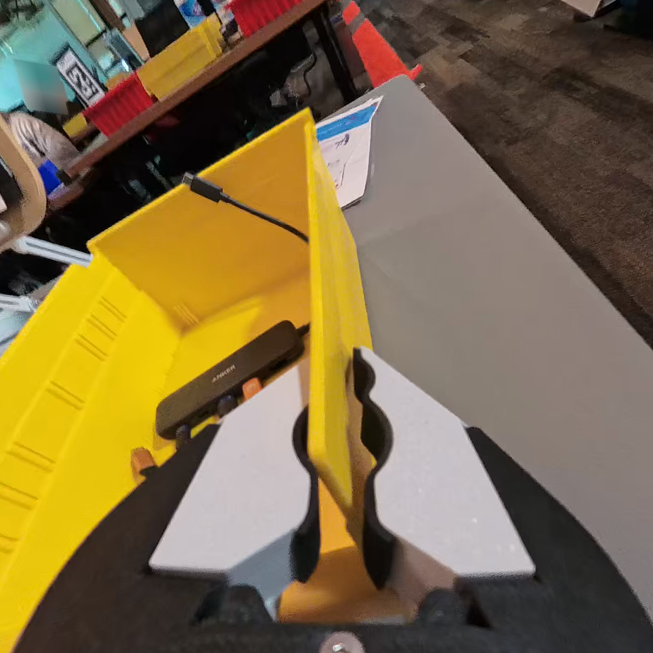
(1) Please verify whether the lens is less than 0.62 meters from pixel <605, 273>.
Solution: Nope
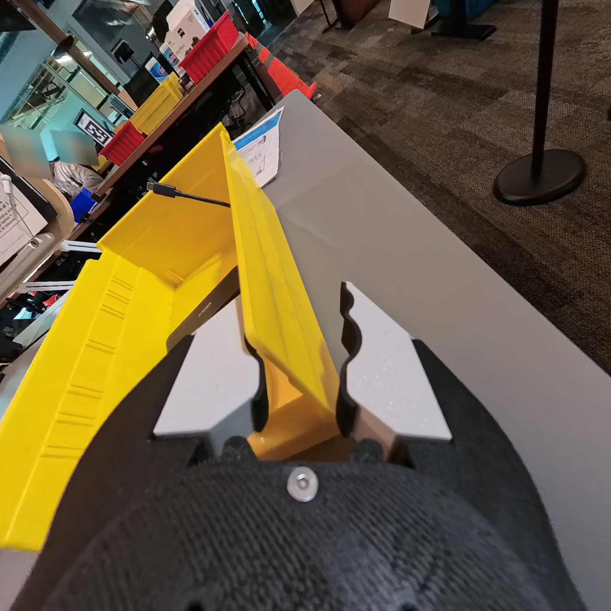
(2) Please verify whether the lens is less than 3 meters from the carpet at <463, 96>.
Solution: Yep
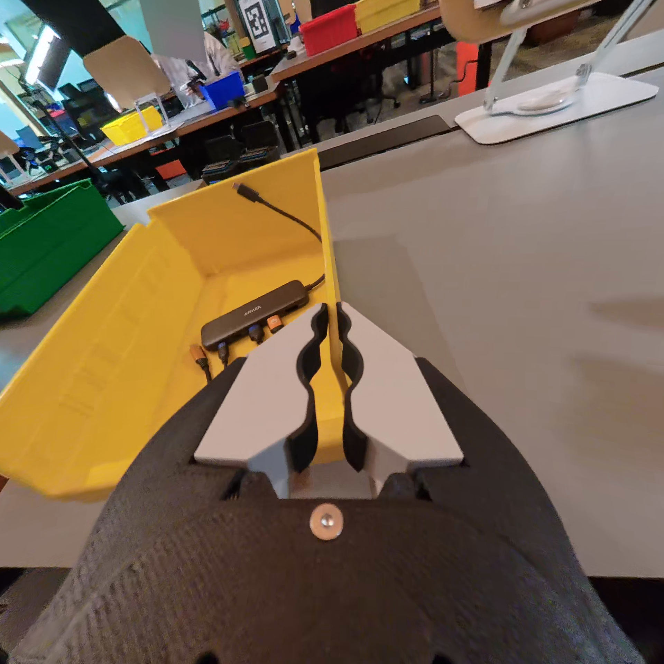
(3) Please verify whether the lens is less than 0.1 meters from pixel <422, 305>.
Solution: Nope
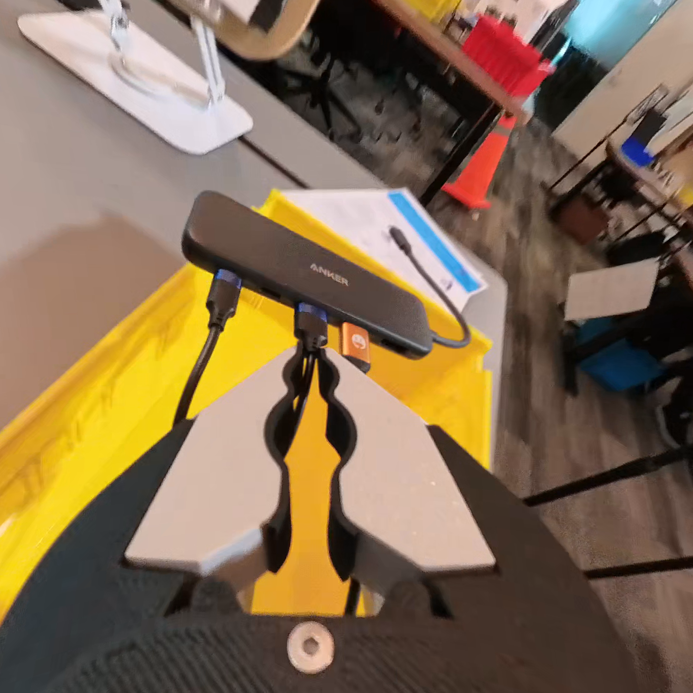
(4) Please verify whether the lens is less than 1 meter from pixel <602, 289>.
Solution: Nope
